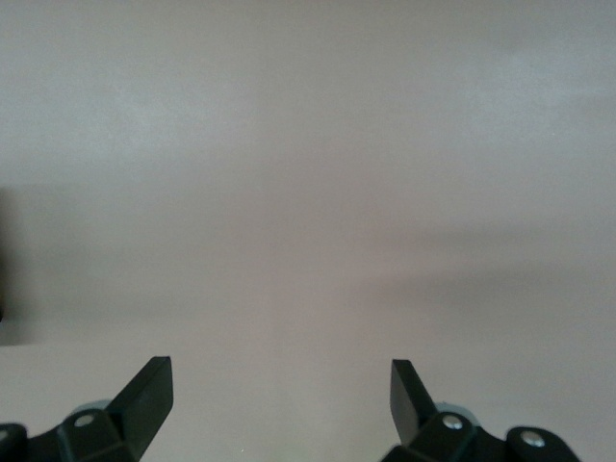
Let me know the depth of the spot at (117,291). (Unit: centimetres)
57.6 cm.
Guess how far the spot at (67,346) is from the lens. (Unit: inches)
23.4 in.
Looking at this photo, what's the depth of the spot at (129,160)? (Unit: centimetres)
53.8 cm.
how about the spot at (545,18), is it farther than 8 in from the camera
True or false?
True.
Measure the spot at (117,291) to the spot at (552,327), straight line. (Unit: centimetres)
69.0 cm.
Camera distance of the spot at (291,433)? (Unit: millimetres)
625 mm.
